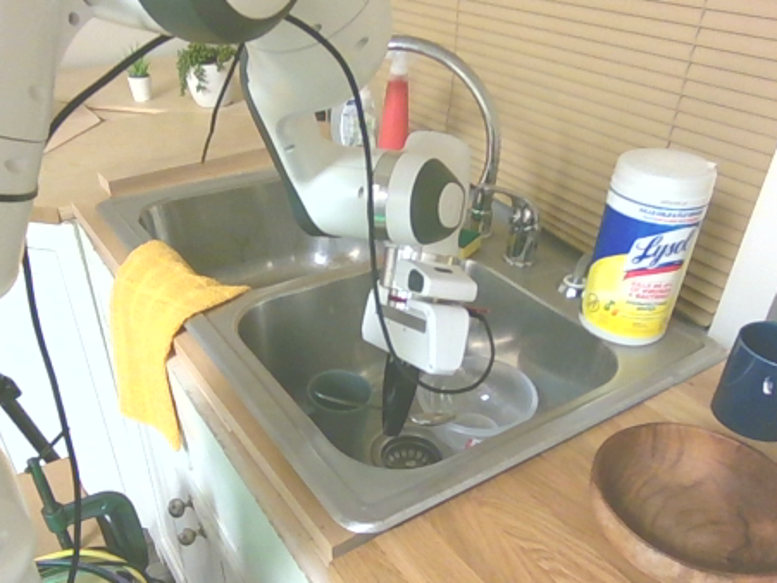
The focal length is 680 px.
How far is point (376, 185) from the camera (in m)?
0.661
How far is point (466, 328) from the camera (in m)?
0.724
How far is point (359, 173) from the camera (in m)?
0.671
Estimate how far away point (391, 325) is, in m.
0.811
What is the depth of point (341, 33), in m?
0.453
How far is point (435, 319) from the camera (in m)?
0.710
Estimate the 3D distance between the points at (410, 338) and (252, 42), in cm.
37.5
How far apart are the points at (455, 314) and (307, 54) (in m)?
0.335
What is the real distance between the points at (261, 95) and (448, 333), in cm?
30.5
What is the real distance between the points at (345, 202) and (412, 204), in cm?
7.2
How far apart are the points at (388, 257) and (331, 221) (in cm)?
9.8
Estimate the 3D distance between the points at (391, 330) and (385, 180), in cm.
20.5
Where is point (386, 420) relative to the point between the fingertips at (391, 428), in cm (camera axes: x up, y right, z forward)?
1.1, -0.7, -0.9
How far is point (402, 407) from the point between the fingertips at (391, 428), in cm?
3.4
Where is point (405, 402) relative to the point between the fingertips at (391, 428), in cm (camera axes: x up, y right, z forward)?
3.3, 1.5, -2.0
